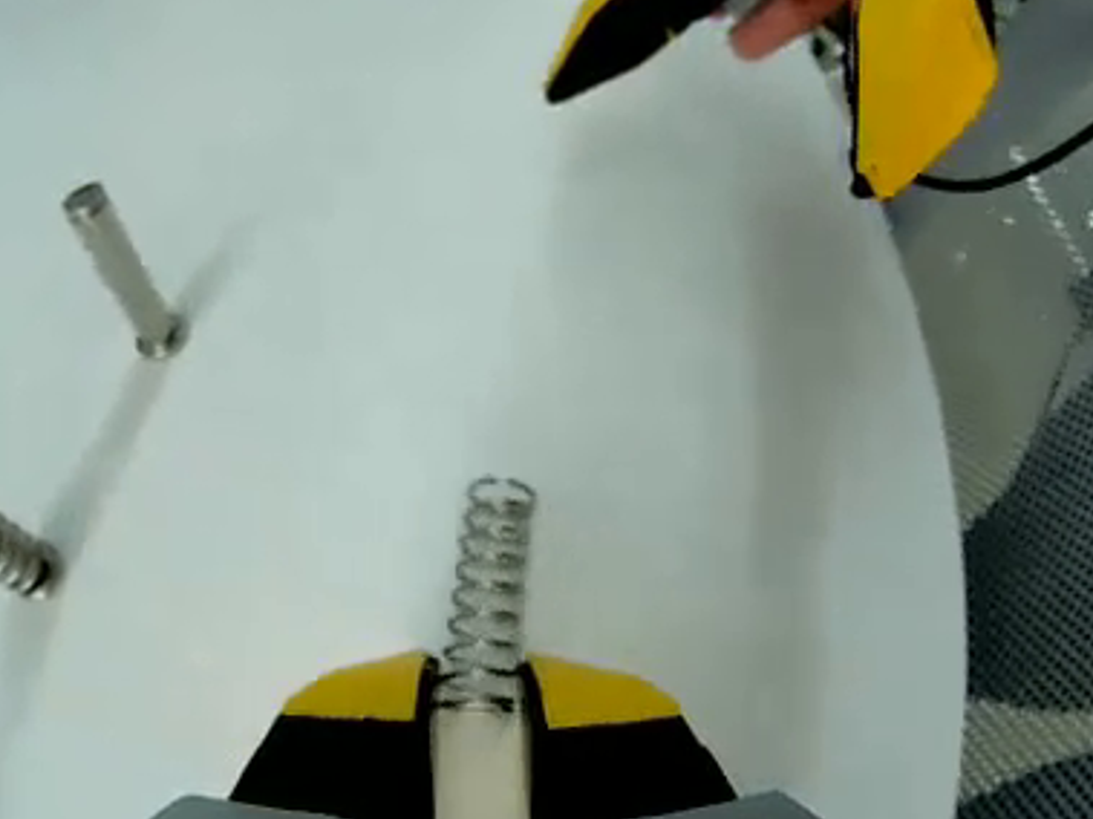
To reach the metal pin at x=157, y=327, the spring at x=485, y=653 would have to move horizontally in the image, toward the left.
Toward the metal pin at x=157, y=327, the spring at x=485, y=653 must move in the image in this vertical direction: up.
